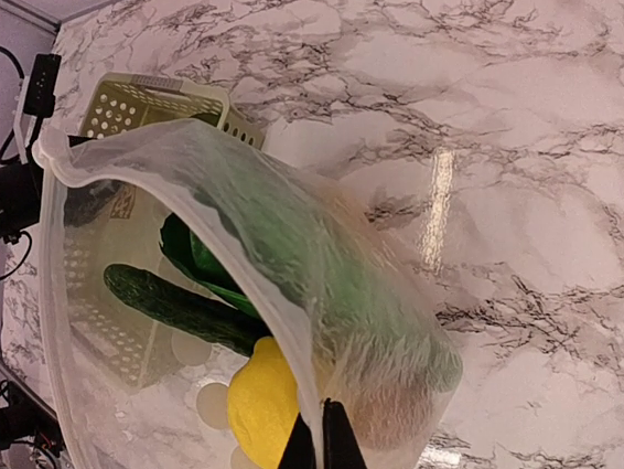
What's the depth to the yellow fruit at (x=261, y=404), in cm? 18.2 centimeters
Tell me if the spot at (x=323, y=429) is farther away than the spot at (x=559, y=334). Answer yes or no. No
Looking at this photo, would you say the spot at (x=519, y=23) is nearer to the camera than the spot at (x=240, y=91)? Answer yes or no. Yes
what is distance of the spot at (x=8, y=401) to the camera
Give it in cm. 54.3 centimeters
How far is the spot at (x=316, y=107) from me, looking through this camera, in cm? 35.8 centimeters
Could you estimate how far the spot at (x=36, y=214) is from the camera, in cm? 25.9 centimeters
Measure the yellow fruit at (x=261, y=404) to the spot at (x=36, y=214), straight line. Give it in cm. 24.0 centimeters
